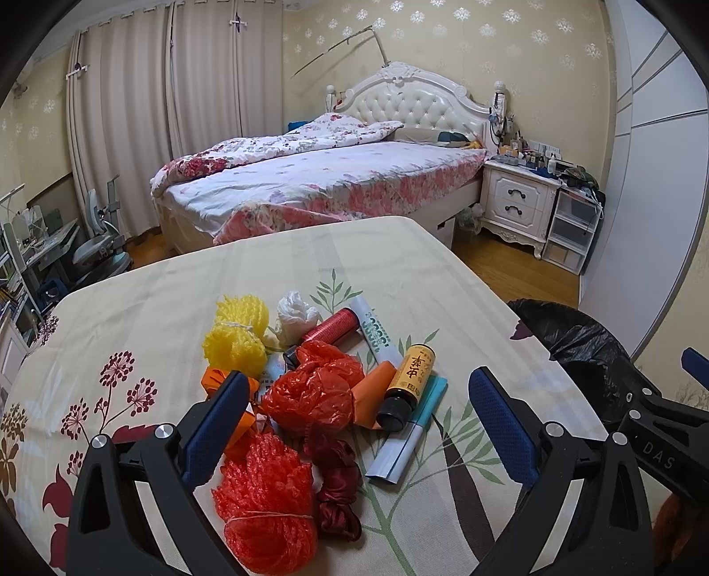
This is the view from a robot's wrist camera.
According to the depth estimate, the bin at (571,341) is 344 millimetres from the camera.
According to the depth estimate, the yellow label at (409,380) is 174 millimetres from the camera.
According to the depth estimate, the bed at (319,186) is 730 millimetres from the camera.
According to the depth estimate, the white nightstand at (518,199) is 1480 millimetres from the camera.
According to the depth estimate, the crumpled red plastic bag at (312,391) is 153 millimetres from the camera.
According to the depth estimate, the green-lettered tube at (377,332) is 233 millimetres from the camera.
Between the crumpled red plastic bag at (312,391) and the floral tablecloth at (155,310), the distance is 274 millimetres.
